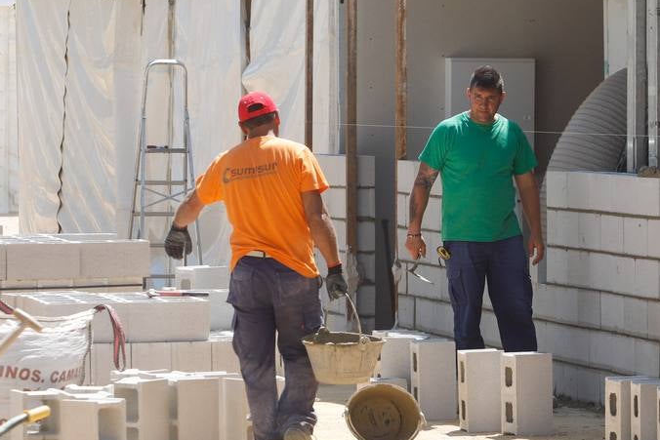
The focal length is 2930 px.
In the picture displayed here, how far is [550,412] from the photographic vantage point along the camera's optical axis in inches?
629

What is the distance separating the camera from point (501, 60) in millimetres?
23338

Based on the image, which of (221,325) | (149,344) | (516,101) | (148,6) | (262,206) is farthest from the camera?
(148,6)

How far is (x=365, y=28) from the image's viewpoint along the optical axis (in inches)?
887

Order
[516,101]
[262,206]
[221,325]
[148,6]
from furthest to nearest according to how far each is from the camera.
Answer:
[148,6] > [516,101] > [221,325] > [262,206]

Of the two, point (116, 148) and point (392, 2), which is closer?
point (392, 2)

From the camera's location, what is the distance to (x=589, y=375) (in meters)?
17.8

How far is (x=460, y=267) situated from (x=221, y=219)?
9.00 metres

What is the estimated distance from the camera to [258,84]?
2412 centimetres

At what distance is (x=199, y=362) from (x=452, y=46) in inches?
293

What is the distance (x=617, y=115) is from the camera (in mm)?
19153

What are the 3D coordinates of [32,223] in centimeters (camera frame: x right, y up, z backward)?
(-363, -5, -3582)

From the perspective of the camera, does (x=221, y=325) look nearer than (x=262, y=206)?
No

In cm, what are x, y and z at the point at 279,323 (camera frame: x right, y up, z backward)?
(-23, -48, -1366)

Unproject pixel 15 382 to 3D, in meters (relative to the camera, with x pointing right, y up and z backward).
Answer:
(-1.53, -0.79, -14.29)

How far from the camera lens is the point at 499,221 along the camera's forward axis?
16973 millimetres

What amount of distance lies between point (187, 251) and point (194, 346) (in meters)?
0.57

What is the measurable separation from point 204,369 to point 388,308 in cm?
597

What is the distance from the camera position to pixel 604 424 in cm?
1593

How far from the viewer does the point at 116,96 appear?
102ft

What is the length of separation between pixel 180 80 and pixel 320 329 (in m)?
14.3

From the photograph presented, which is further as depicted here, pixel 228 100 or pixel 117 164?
pixel 117 164

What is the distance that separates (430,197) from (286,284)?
698 cm
